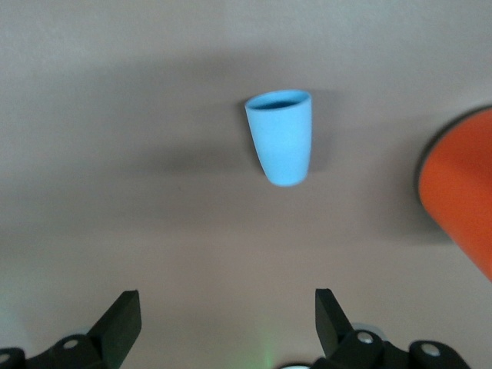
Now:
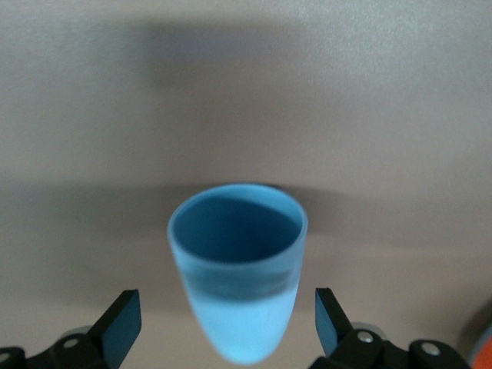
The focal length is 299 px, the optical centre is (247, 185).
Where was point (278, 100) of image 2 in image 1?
[295, 40]
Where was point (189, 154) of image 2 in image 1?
[251, 77]
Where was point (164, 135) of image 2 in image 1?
[238, 68]
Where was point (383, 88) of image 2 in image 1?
[345, 26]
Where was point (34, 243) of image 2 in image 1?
[164, 147]
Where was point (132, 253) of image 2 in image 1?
[221, 144]
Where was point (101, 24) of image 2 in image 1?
[207, 15]
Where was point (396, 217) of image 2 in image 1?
[364, 96]
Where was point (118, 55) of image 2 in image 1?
[215, 29]
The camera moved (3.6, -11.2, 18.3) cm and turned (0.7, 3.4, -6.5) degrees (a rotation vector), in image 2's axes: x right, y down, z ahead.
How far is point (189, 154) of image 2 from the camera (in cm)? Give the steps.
Same point in image 1: (251, 77)
Lens distortion: small
Corrected for the turn = (251, 77) rotated by (-0.7, -3.4, 6.5) degrees = (245, 81)
Shift in y = 81 - 154 = -73 px
Pixels from centre = 81 - 185 = -104 px
Depth = (focal length × move down - pixels from centre × move ahead) / shift = (299 × (-11.2) - (-104) × 18.3) / (-73) = (-3348.8 - (-1903.2)) / (-73) = -1445.6 / (-73) = 19.8 cm
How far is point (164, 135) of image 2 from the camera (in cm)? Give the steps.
Same point in image 1: (238, 68)
Lens distortion: small
Corrected for the turn = (238, 68) rotated by (-0.7, -3.4, 6.5) degrees = (233, 71)
Shift in x = 233 - 164 = 69 px
Pixels from centre = 233 - 247 = -14 px
Depth = (focal length × move right - pixels from centre × move ahead) / shift = (299 × 3.6 - (-14) × 18.3) / 69 = (1076.4 - (-256.2)) / 69 = 1332.6 / 69 = 19.3 cm
